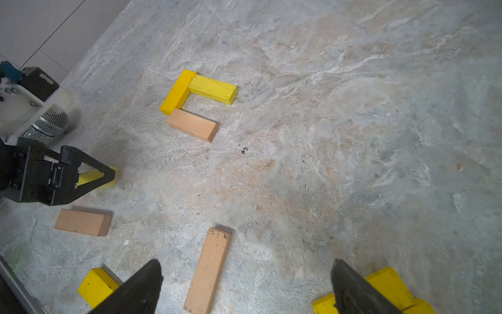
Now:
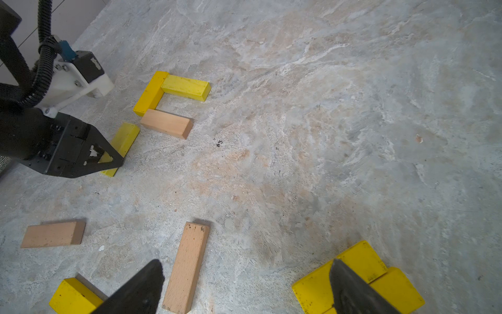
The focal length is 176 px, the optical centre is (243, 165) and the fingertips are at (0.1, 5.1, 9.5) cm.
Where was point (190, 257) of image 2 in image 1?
[212, 263]
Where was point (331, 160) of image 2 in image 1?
[360, 180]
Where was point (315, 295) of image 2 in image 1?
out of view
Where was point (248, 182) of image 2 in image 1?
[272, 193]
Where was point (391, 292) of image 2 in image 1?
out of view
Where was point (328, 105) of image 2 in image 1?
[361, 120]
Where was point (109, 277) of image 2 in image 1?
[133, 271]
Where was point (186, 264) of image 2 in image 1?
[208, 270]
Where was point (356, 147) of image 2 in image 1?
[388, 168]
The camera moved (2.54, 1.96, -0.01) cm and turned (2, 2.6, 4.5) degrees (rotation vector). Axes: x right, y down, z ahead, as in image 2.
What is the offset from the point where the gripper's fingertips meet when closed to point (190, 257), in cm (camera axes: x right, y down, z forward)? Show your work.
Match in image 1: (212, 263)
Lens distortion: small
Corrected for the turn = (212, 263) rotated by (-2, -2.6, -4.5) degrees = (211, 275)
Parallax in x = 211 - 190 = 21 px
Pixels from centre = 211 - 243 = -32 px
Depth = (focal length · move right - pixels from centre · move ahead) / parallax = (176 · 2.54 - (-32) · (-0.01)) / 21 = (447.04 - 0.32) / 21 = 446.72 / 21 = 21.3 cm
Right of the camera ≈ -6.3 cm
Down from the camera ≈ 10.3 cm
Offset = (right, down, depth) - fingertips = (-6.3, 10.3, 21.3) - (0.1, 5.1, 9.5) = (-6.4, 5.2, 11.8) cm
Between the fingers? no
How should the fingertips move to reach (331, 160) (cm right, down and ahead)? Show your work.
Match in image 1: (360, 180)
Lens distortion: small
Corrected for the turn = (360, 180) rotated by (-2, -2.6, -4.5) degrees = (350, 177)
Parallax in x = 350 - 331 = 19 px
Pixels from centre = 350 - 243 = 107 px
Depth = (focal length · move right - pixels from centre · move ahead) / parallax = (176 · 2.54 - 107 · (-0.01)) / 19 = (447.04 - (-1.07)) / 19 = 448.11 / 19 = 23.6 cm
Right of the camera = (x - centre x) · depth / focal length = (331 - 243) · 23.6 / 176 = 11.8 cm
Down from the camera = (y - centre y) · depth / focal length = (160 - 165) · 23.6 / 176 = -0.7 cm
Offset = (right, down, depth) - fingertips = (11.8, -0.7, 23.6) - (0.1, 5.1, 9.5) = (11.7, -5.8, 14.1) cm
Between the fingers? no
